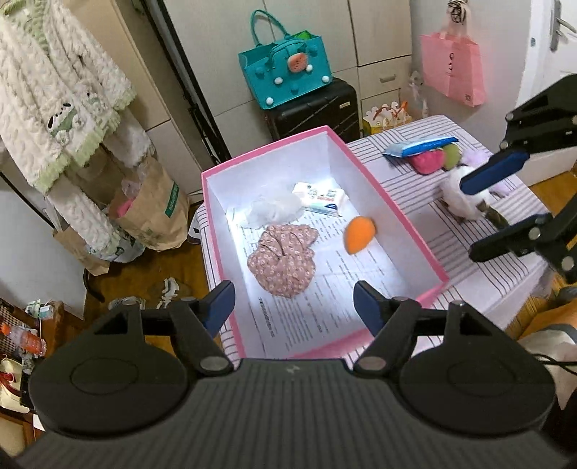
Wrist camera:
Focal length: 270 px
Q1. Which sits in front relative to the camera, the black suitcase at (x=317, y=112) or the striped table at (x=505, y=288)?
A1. The striped table

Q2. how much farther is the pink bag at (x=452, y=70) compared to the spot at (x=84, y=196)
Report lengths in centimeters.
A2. About 15.4 cm

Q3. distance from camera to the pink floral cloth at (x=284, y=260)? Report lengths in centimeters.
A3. About 35.3 cm

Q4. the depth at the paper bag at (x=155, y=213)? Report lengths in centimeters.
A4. About 98.7 cm

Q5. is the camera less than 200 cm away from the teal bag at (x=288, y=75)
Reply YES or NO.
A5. YES

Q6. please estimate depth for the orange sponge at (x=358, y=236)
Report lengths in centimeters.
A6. About 35.9 cm

